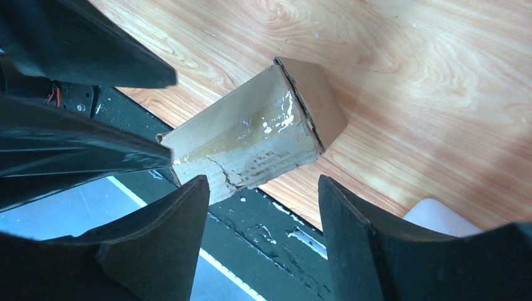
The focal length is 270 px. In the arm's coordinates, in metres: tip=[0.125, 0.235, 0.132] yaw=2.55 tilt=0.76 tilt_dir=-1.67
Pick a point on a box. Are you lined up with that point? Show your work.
Box: at (265, 131)
Spot straight below the gripper: (265, 172)
Gap right in the image ~ 0.002 m
Gap up in the image ~ 0.026 m
Image right, in the arm's axes = (cos(yaw), sin(yaw)) = (cos(2.55), sin(2.55)) = (-0.830, 0.558)
Image up, in the arm's axes = (-sin(yaw), cos(yaw)) = (-0.558, -0.830)
Move = gap right * image right + gap up * image up = 0.002 * (-0.830, 0.558) + 0.026 * (-0.558, -0.830) = (-0.016, -0.020) m
Goal = tip + move = (0.125, 0.235) + (-0.016, -0.020) = (0.109, 0.215) m
Distance to move = sqrt((-0.016)**2 + (-0.020)**2) = 0.026 m
Lined up (within 0.02 m)? 0.026 >= 0.02, so no
